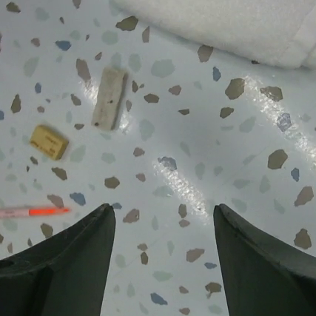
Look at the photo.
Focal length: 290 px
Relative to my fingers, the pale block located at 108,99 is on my left.
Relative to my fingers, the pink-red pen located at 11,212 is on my left.
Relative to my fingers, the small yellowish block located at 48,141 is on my left.
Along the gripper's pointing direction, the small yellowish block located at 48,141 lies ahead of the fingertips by 12 cm.
